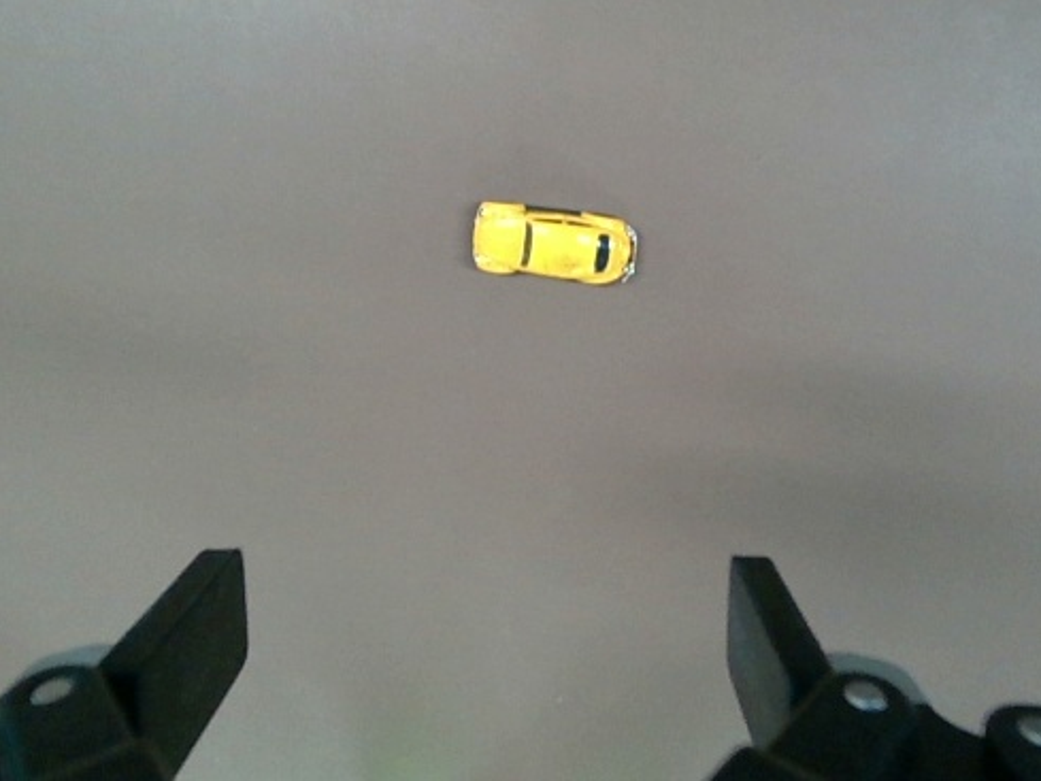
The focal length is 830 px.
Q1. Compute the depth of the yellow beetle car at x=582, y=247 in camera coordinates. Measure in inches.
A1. 21.1

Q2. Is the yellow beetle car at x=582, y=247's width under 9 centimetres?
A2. yes

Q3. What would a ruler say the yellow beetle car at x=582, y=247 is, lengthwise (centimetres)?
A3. 11.0

